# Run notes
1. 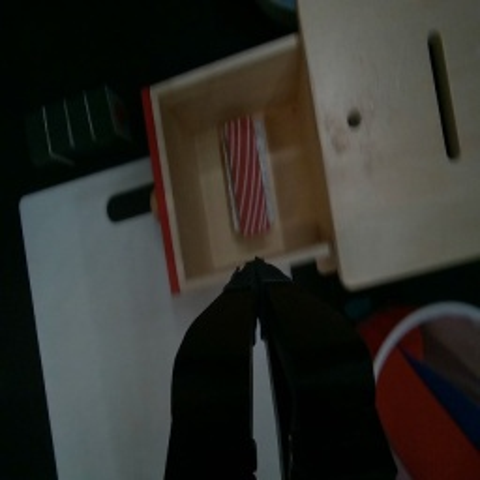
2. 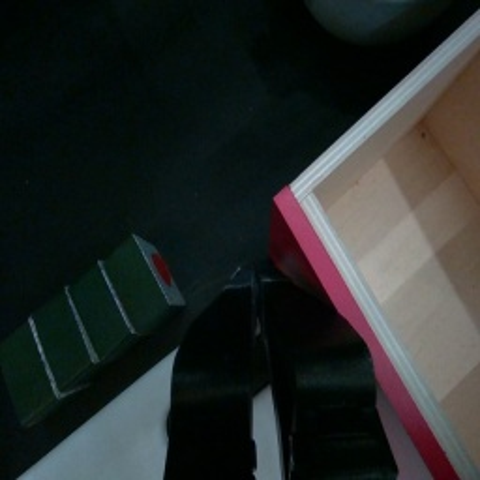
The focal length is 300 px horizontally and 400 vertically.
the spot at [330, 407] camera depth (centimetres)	7
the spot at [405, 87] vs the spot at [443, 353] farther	spot at [443, 353]
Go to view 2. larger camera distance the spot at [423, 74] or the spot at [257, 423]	spot at [257, 423]
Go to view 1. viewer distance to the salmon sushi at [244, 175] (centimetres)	30
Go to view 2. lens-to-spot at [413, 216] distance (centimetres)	17
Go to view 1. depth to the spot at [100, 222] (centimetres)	35
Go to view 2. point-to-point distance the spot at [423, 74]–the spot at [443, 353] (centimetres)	12
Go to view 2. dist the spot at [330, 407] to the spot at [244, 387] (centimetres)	2
